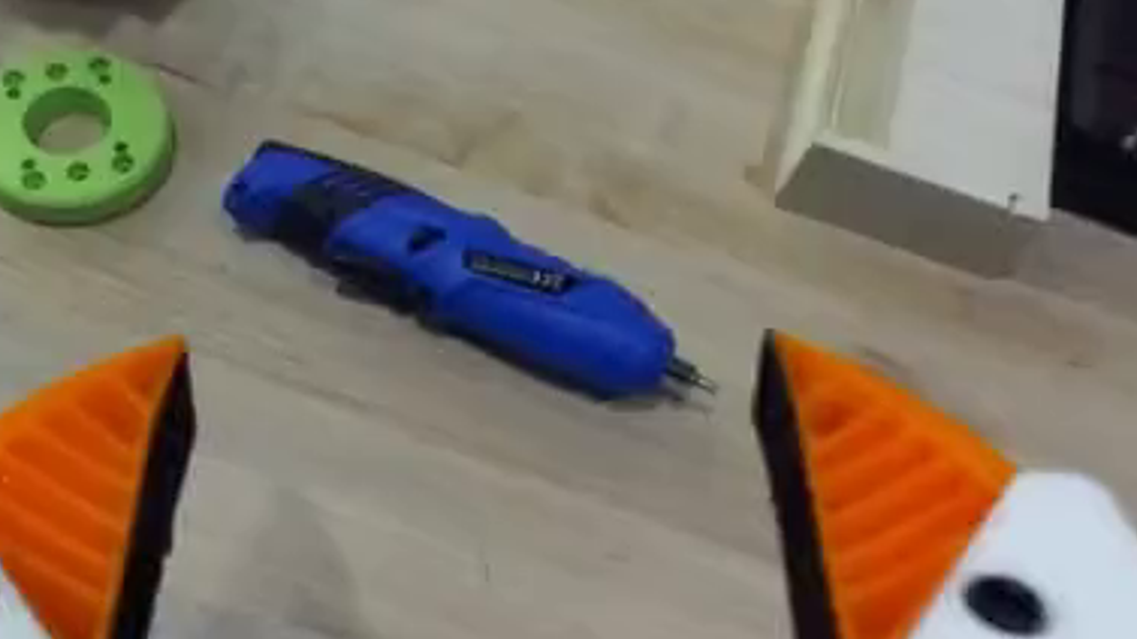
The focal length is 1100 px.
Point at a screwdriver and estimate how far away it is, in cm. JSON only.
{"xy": [453, 272], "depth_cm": 46.0}
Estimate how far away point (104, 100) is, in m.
0.506
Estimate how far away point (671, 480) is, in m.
0.472
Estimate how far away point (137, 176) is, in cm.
48.8
